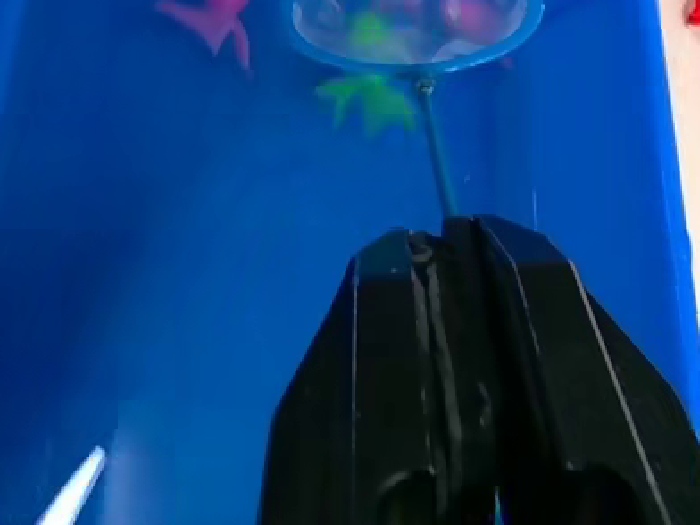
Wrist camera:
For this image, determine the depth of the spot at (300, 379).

About 7 cm.

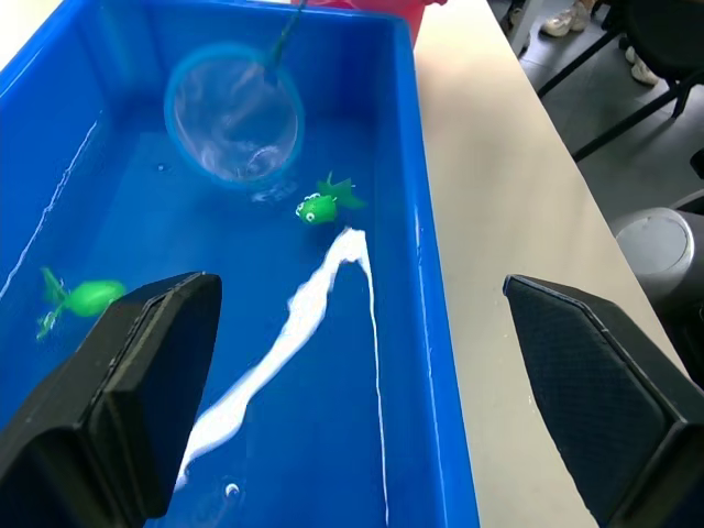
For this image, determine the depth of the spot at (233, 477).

About 16 cm.

